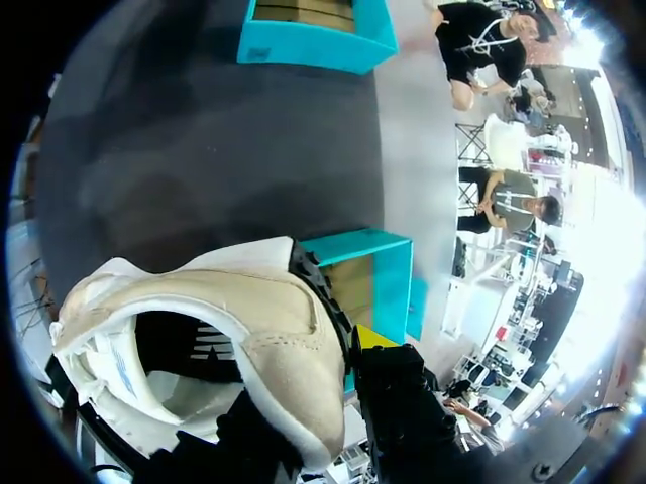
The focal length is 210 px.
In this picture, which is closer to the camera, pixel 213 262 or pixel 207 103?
pixel 213 262

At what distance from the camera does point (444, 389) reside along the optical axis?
3.889 meters

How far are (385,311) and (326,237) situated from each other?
25.5 centimetres

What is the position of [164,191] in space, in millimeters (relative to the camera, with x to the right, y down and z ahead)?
(-322, -106, 286)

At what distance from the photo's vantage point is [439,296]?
2.720ft

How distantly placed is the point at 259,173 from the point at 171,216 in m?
0.194

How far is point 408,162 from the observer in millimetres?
536

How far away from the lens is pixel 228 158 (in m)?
0.333

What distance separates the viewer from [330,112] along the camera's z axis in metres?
0.399

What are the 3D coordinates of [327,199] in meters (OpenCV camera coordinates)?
(-0.022, -0.105, 0.451)

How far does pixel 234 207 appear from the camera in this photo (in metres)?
0.364

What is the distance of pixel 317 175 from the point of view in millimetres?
426

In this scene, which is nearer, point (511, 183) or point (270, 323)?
point (270, 323)

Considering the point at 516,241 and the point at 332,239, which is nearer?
the point at 332,239

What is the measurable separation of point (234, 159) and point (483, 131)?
6.985 ft

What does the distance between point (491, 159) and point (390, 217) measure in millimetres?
1779

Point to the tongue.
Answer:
(118, 368)

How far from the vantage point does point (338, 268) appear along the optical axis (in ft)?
1.643
